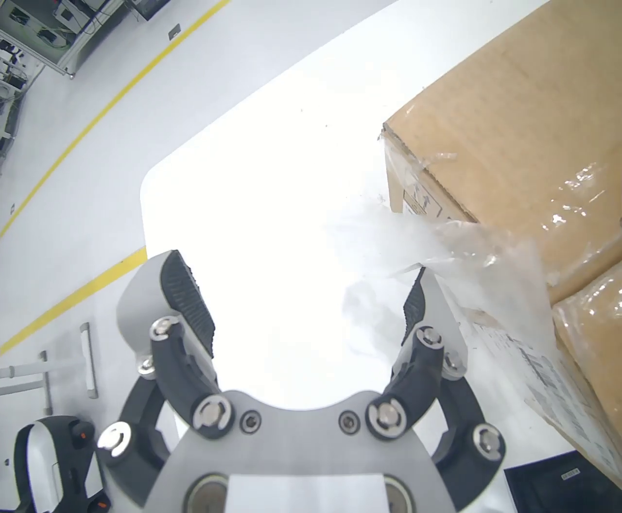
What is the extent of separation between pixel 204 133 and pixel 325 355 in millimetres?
431

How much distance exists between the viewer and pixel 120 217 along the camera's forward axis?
4.944ft

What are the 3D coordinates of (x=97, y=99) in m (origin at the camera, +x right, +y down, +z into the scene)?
(-1.871, -1.454, 1.940)

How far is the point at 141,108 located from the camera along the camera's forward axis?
1.633 meters

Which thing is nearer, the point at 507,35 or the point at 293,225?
the point at 507,35

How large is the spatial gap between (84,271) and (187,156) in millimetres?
1772

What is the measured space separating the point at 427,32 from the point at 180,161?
44.7 cm

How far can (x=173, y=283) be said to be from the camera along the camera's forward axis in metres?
0.093

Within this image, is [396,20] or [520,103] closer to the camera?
[520,103]

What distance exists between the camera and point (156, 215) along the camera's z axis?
0.436m

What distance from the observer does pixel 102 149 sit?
1.743 meters

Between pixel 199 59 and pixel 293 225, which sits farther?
pixel 199 59

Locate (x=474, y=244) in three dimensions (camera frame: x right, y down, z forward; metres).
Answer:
(0.083, -0.007, 0.109)

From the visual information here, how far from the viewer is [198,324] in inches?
3.98

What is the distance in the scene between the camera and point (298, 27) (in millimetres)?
1225

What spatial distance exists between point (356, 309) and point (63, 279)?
2.347 meters

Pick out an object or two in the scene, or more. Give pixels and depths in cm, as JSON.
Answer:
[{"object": "box", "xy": [525, 122], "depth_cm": 10.4}]

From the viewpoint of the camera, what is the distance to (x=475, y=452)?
5.8cm
